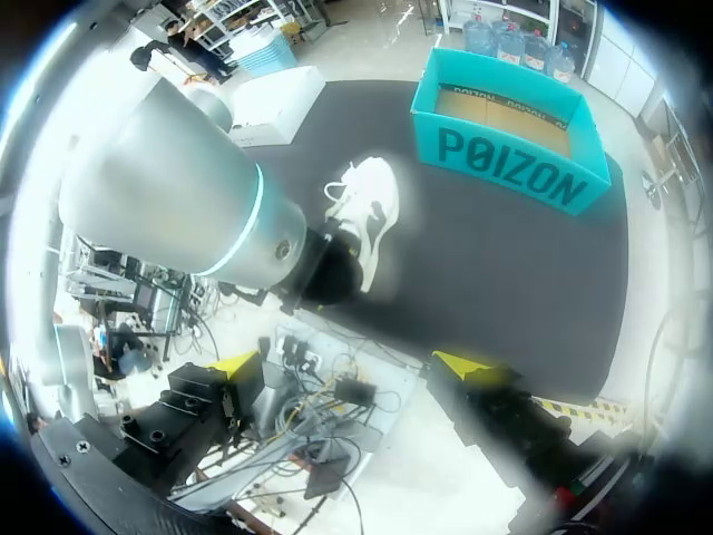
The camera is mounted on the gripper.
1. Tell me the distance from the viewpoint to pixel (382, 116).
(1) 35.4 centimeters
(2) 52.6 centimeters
(2)
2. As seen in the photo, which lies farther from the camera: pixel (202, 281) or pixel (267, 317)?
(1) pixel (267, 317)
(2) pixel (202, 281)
(2)
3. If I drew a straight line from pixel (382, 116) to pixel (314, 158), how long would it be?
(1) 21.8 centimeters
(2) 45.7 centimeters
(1)
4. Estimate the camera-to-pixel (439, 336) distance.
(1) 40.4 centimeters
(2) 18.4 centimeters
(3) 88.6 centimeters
(1)
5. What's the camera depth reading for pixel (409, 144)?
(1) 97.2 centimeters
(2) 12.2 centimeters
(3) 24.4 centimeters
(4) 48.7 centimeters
(4)
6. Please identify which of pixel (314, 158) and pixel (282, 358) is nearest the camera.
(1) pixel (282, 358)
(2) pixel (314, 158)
(2)
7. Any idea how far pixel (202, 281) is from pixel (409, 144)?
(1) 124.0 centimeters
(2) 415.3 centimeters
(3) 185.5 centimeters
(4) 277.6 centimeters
(3)
